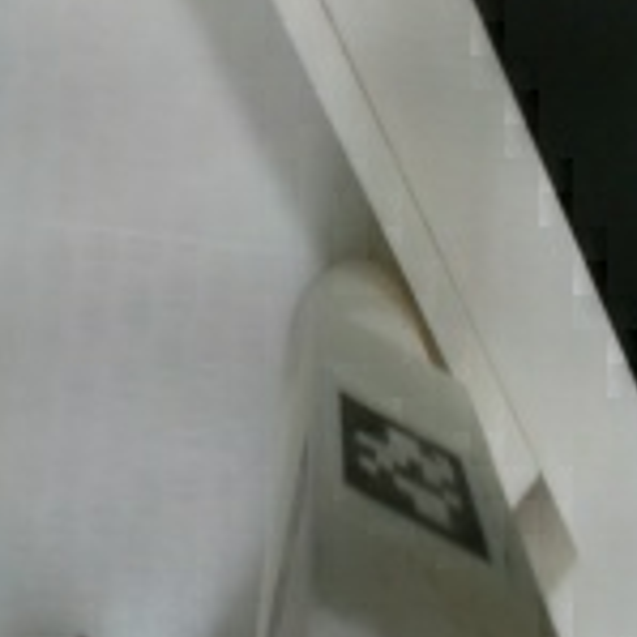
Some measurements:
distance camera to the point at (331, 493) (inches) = 3.2
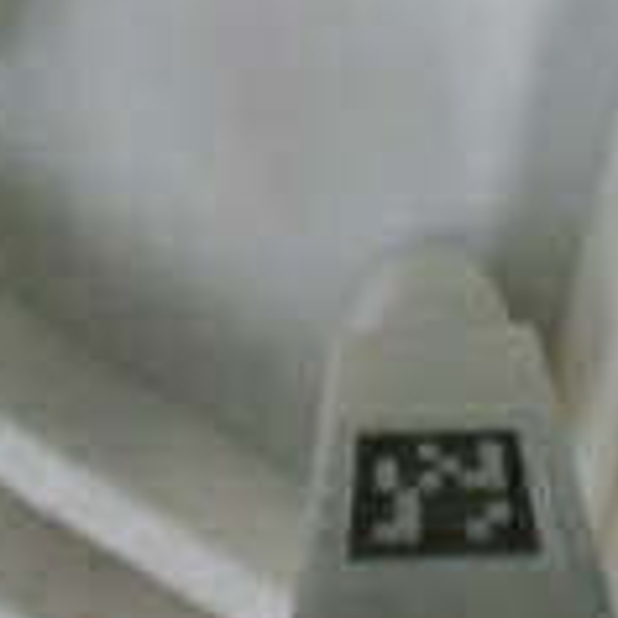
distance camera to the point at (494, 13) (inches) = 5.6
